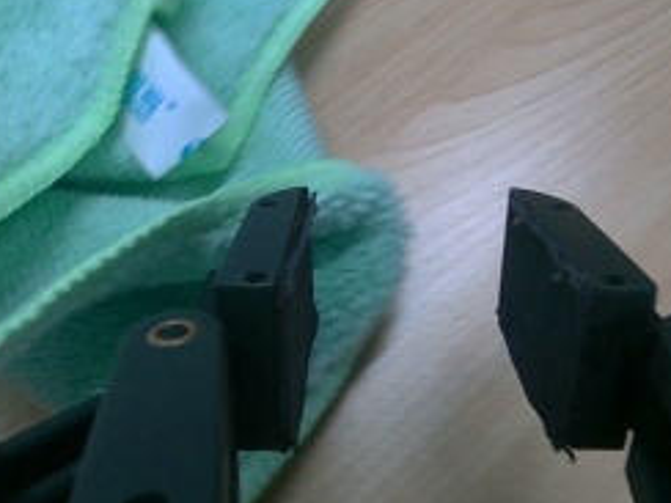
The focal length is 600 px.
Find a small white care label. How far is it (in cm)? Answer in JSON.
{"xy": [174, 116], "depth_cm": 13.2}
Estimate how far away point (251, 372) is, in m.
0.078
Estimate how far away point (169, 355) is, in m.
0.069
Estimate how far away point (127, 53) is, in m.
0.131
